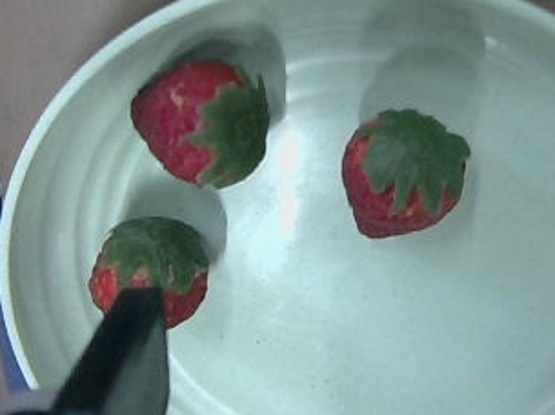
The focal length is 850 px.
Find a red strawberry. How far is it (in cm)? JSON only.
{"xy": [403, 166], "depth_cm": 20.3}
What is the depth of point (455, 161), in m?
0.212
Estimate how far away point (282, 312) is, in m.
0.252
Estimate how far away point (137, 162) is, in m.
0.229
